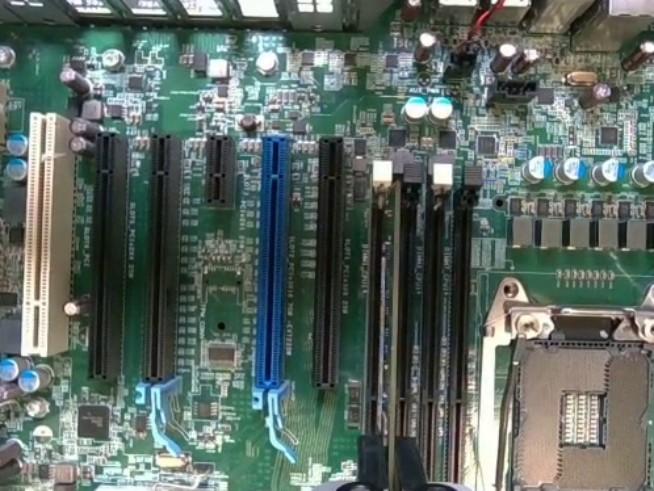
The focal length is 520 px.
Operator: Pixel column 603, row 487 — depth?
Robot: 18.5 centimetres.
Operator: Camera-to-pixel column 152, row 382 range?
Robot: 18.6 centimetres.
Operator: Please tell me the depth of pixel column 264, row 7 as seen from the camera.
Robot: 18.4 centimetres.
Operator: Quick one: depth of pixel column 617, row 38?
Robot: 18.2 centimetres.
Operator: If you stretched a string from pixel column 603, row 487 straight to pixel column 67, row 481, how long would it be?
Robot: 20.2 centimetres.
